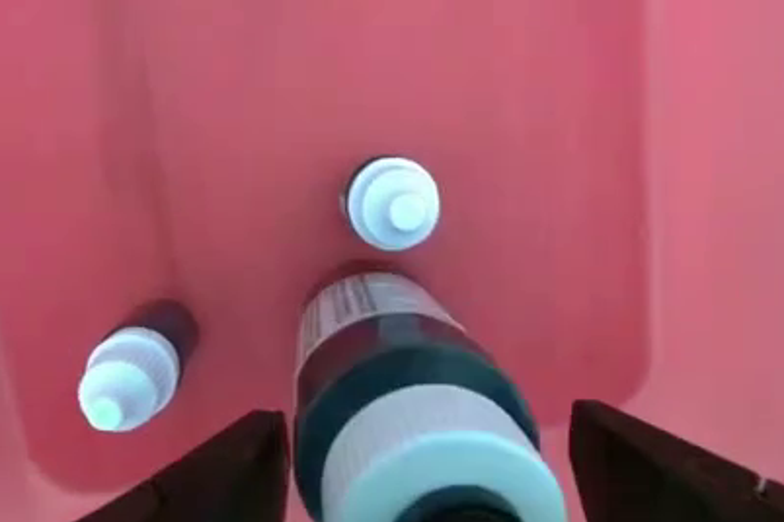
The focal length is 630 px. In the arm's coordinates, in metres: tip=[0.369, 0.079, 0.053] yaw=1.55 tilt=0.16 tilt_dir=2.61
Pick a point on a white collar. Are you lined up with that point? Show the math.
White collar: pixel (416, 431)
Where the gripper would land: (432, 422)
Offset right in the picture ≈ -0.008 m
Offset up in the picture ≈ 0.012 m
Picture right, in the arm's axes = (cos(yaw), sin(yaw)) = (cos(1.55), sin(1.55)) = (0.021, 1.000)
Picture up, in the arm's axes = (-sin(yaw), cos(yaw)) = (-1.000, 0.021)
Move = offset right × picture right + offset up × picture up = -0.008 × (0.021, 1.000) + 0.012 × (-1.000, 0.021) = (-0.012, -0.008) m
Goal = tip + move = (0.369, 0.079) + (-0.012, -0.008) = (0.357, 0.071) m
Length of the move = √((-0.012)² + (-0.008)²) = 0.014 m
Lined up (within 0.02 m)? 0.014 < 0.02, so yes
